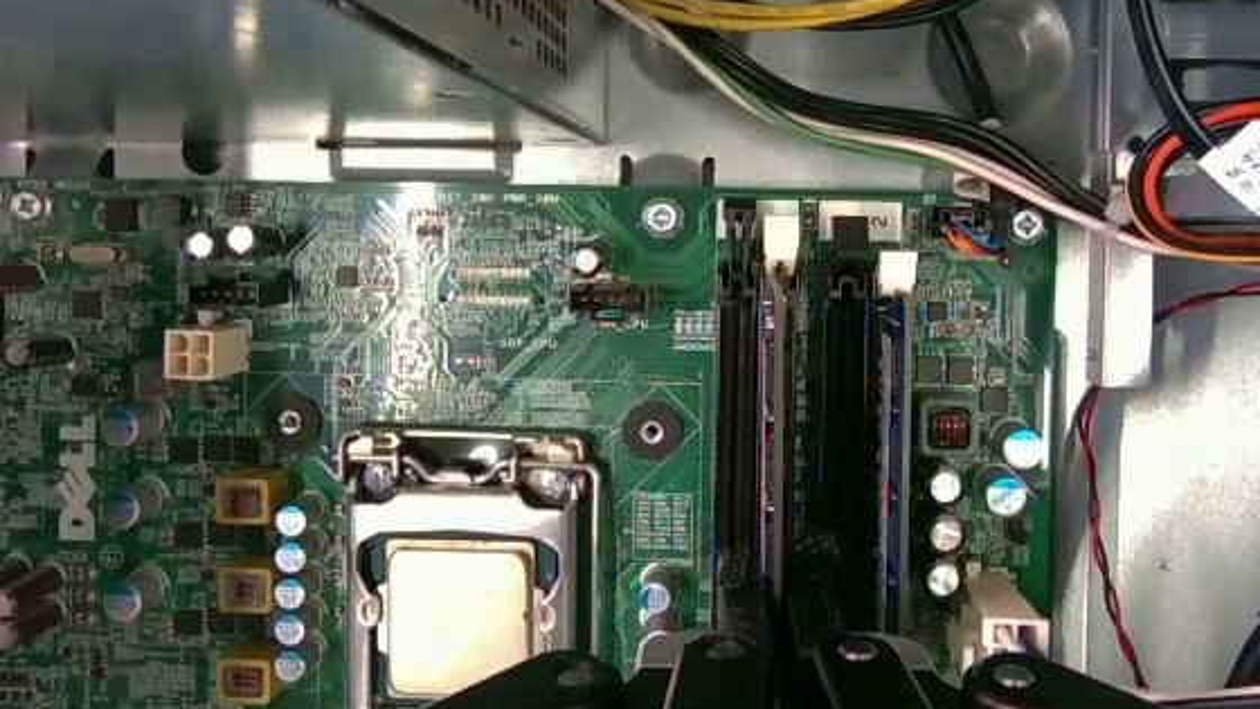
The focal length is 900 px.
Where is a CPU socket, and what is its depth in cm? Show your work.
Position in the image: (473, 557)
Edges: (347, 582), (592, 572)
Size in pixels = sqrt((592 - 347)^2 + (582 - 572)^2) = 245 px
Physical size: about 4.9 cm
Depth = focal length * physical size / size in pixels = 900 * 4.9 / 245 = 18.0 cm
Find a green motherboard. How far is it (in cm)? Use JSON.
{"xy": [208, 336], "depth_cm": 17.5}
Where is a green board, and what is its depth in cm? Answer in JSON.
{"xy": [428, 318], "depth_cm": 18.2}
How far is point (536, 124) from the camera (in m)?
0.156
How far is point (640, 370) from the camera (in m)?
0.181
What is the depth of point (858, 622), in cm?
16.1
